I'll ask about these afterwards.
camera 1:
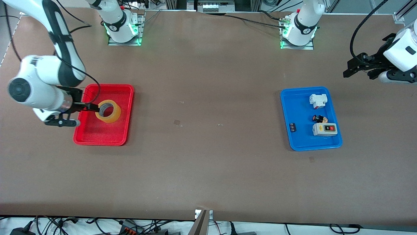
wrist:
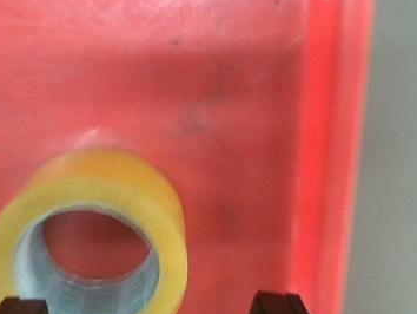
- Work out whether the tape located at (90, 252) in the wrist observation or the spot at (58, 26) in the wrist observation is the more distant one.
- Of the tape located at (90, 252) in the wrist observation and the spot at (58, 26) in the wrist observation, the more distant from the viewpoint is the tape located at (90, 252) in the wrist observation.
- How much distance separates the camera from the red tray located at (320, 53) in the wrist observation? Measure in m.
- From the lens, the red tray located at (320, 53) in the wrist observation is about 0.258 metres away.
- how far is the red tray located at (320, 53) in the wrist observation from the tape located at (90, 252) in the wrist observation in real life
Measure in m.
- The Euclidean distance from the tape located at (90, 252) in the wrist observation to the red tray located at (320, 53) in the wrist observation measures 0.188 metres.
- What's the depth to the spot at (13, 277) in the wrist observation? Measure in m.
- From where the picture was taken, the spot at (13, 277) in the wrist observation is about 0.244 metres away.
